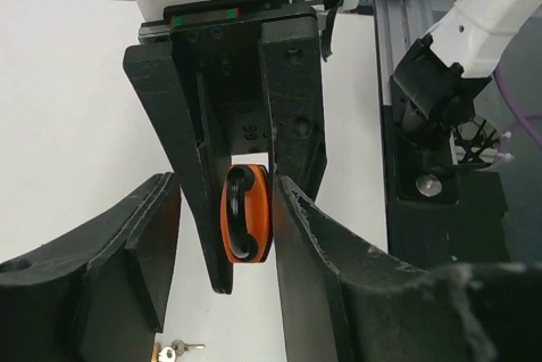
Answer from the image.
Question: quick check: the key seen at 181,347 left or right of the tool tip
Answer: I'd say left.

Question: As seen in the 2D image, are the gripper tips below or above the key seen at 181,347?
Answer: In the 2D image, the gripper tips are above the key seen at 181,347.

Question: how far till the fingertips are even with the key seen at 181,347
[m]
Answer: 0.030 m forward.

